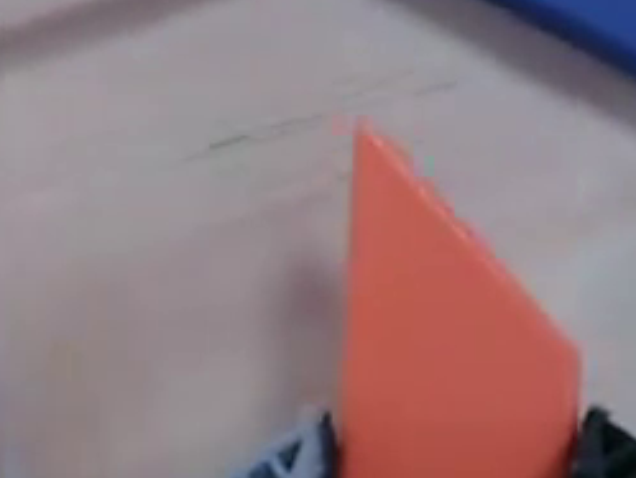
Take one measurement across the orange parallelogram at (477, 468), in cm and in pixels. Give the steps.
True size ≈ 2.3 cm
Edges: (343, 461), (568, 473)
Size in the image = √((568 − 343)² + (473 − 461)²) = 225 px
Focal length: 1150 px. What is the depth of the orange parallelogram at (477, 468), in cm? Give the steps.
Distance from the camera = focal length × true size / size in the image = 1150 × 2.3 / 225 = 11.8 cm
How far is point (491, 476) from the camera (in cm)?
11.6
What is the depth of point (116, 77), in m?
0.142
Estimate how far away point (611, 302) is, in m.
0.148
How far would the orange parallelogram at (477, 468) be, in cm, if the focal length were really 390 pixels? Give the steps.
Distance from the camera = focal length × true size / size in the image = 390 × 2.3 / 225 = 4.0 cm
